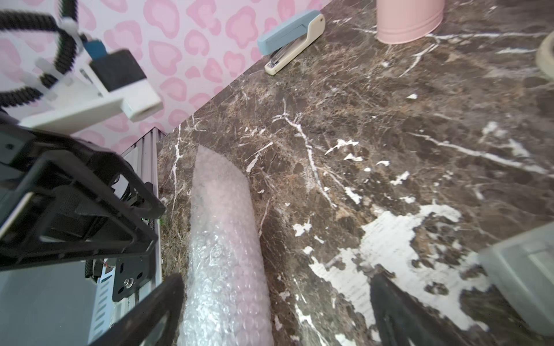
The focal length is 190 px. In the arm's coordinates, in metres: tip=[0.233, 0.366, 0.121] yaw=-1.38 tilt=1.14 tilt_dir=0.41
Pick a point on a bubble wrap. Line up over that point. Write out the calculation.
Bubble wrap: pixel (228, 314)
Where the gripper would land: (328, 303)
Offset right in the image ≈ -0.066 m
Offset up in the image ≈ -0.010 m
Image right, in the arm's axes = (cos(yaw), sin(yaw)) = (cos(-1.38), sin(-1.38)) = (0.190, -0.982)
Image up, in the arm's axes = (-sin(yaw), cos(yaw)) = (0.982, 0.190)
Move = offset right · image right + offset up · image up = -0.066 · (0.190, -0.982) + (-0.010) · (0.982, 0.190) = (-0.022, 0.063) m
Goal = tip + move = (0.233, 0.366) + (-0.022, 0.063) = (0.211, 0.429) m
Length of the move = √((-0.022)² + 0.063²) = 0.067 m
Lined up before moving (within 0.02 m)? 0.067 ≥ 0.02, so no
